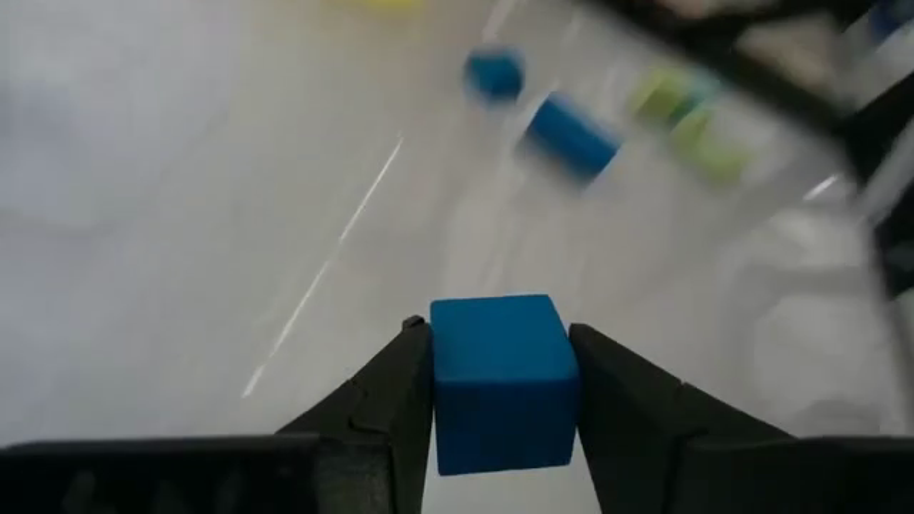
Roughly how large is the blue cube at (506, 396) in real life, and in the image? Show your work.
Actual span ≈ 3.7 cm
Opposite edges: (502, 297), (510, 470)
Span in pixels = sqrt((510 - 502)^2 + (470 - 297)^2) = 173 px
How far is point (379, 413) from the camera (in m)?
0.064
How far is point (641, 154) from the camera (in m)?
0.369
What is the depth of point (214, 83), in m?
0.262
